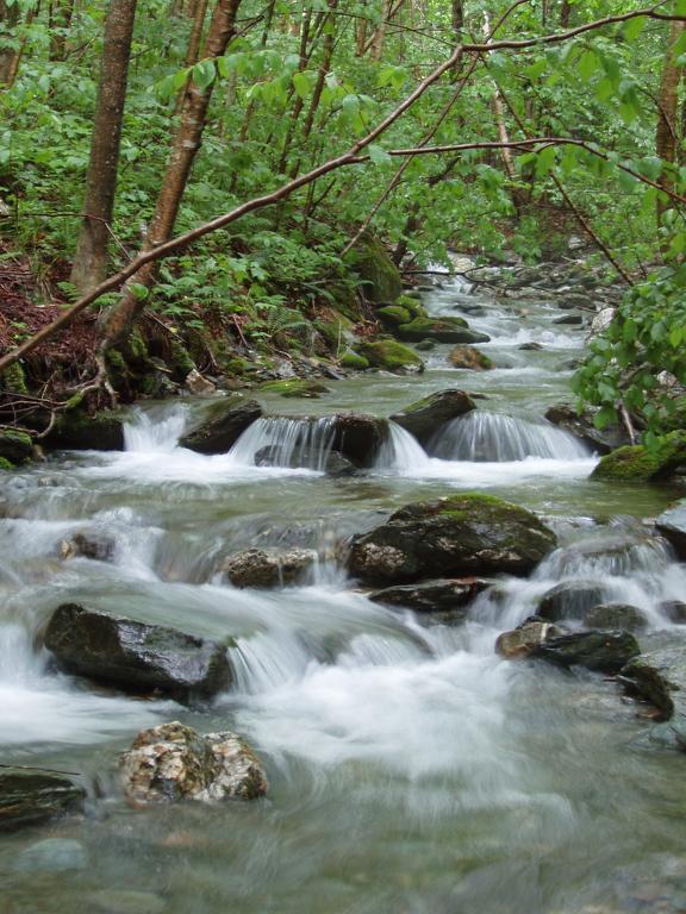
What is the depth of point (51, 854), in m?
3.230
